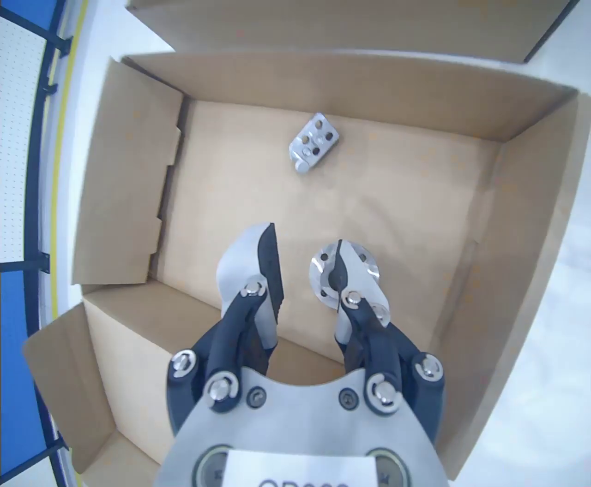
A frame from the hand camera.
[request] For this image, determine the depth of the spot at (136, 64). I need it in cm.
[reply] 17.5
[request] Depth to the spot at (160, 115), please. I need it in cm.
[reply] 20.7
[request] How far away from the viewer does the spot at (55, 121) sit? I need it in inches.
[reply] 12.5
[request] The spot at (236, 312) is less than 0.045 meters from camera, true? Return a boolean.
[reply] false
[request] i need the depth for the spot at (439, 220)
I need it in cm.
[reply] 16.1
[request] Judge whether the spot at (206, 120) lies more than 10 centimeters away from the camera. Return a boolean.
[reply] true
